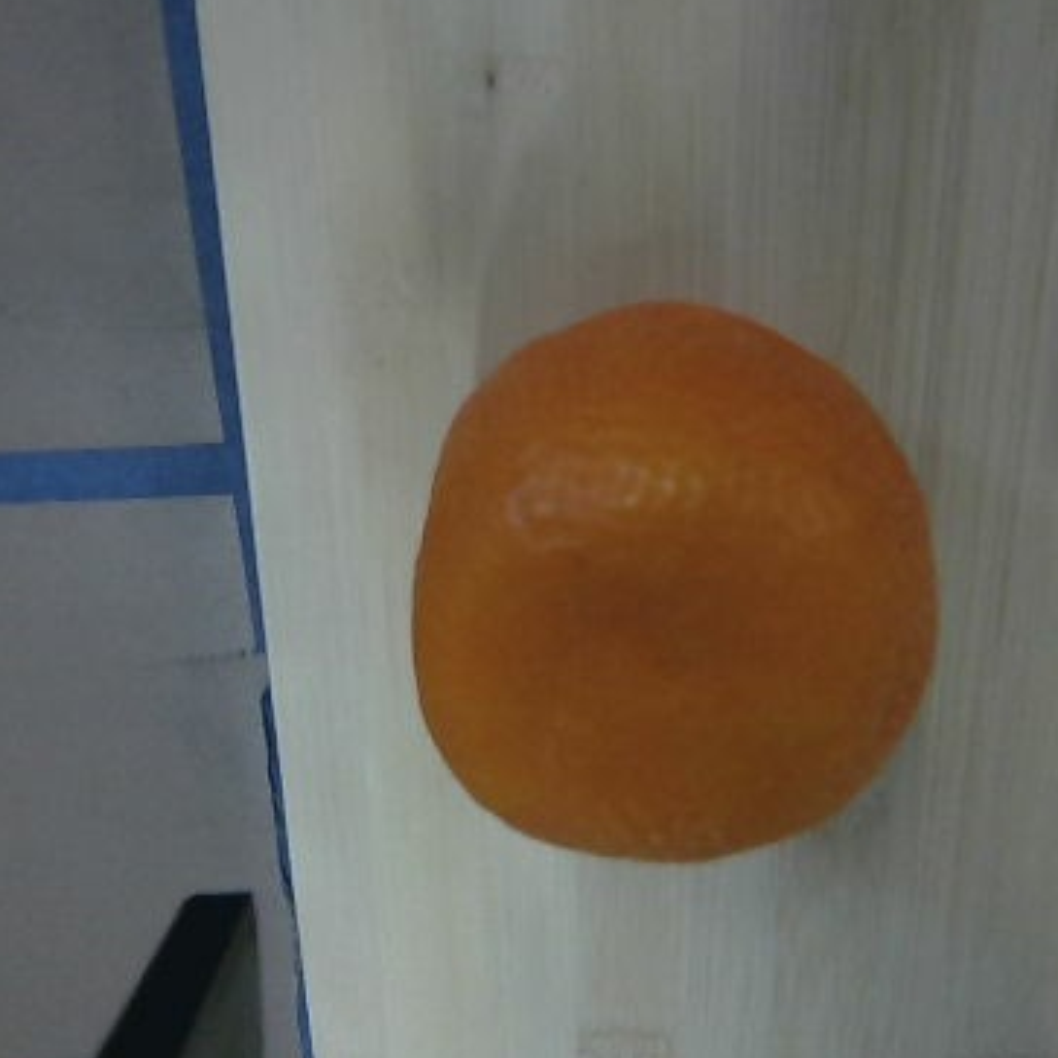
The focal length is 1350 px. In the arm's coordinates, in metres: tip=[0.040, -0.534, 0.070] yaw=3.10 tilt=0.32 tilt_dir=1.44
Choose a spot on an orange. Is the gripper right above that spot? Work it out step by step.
Orange: pixel (677, 558)
Going straight down, the gripper lands at: (639, 633)
Offset right in the image ≈ 0.001 m
Offset up in the image ≈ 0.047 m
Image right, in the arm's axes = (cos(yaw), sin(yaw)) = (cos(3.10), sin(3.10)) = (-0.999, 0.042)
Image up, in the arm's axes = (-sin(yaw), cos(yaw)) = (-0.042, -0.999)
Move = offset right × image right + offset up × image up = 0.001 × (-0.999, 0.042) + 0.047 × (-0.042, -0.999) = (-0.003, -0.047) m
Target = tip + move = (0.040, -0.534) + (-0.003, -0.047) = (0.037, -0.581) m
Length of the move = √((-0.003)² + (-0.047)²) = 0.047 m
Lined up (within 0.02 m)? 0.047 ≥ 0.02, so no
